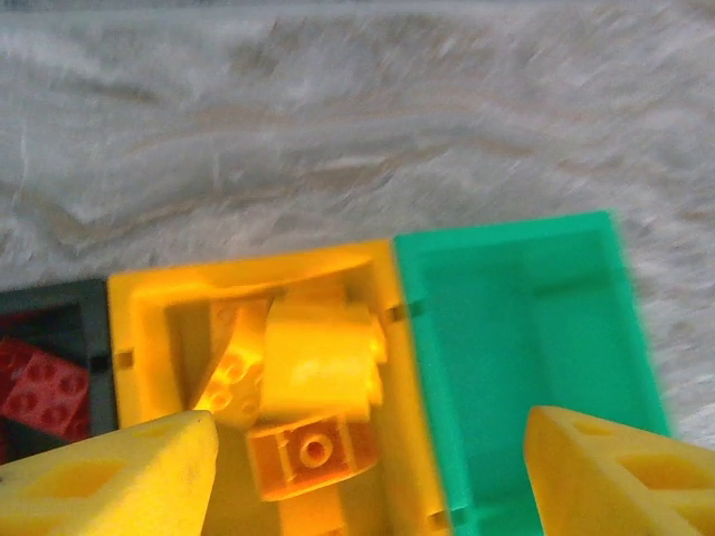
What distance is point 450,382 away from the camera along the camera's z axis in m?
0.272

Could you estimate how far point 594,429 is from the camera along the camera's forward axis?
0.254 ft

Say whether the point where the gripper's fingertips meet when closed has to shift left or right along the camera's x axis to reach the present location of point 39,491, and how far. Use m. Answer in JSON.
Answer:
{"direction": "left", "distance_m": 0.047}

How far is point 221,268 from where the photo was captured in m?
0.184

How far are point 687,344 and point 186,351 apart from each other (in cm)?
34.0

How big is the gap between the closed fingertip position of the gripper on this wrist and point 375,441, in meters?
0.165

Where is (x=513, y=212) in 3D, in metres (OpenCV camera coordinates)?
(0.105, -0.039, 0.305)

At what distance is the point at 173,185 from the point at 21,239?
87mm

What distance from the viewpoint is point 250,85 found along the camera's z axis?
0.284 metres

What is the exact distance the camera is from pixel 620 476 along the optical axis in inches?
2.43

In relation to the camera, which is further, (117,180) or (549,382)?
(549,382)

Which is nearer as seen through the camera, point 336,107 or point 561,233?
point 561,233

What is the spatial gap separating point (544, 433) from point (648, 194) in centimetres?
31.8

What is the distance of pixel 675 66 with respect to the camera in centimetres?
35.6

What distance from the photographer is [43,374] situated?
8.38 inches

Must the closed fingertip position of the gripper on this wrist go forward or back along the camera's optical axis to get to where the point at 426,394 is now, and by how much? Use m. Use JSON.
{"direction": "forward", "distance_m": 0.098}

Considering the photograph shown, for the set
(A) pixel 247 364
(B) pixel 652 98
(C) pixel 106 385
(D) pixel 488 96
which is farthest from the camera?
(B) pixel 652 98

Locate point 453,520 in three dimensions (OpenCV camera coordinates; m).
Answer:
(0.038, 0.106, 0.182)

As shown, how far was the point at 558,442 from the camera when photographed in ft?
0.254

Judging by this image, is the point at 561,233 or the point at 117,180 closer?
the point at 561,233

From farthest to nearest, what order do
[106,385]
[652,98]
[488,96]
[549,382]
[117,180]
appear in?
1. [652,98]
2. [488,96]
3. [549,382]
4. [117,180]
5. [106,385]

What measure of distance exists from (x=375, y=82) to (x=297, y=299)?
0.562ft

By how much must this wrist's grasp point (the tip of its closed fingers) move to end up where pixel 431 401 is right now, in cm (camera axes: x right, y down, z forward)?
(2.9, 2.3, 9.7)

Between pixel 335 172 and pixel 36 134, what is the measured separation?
0.582 feet

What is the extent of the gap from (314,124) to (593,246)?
7.25 inches

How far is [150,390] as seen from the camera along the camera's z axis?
17.6 cm

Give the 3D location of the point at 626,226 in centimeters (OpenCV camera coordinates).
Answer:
(19.4, -3.1, 32.0)
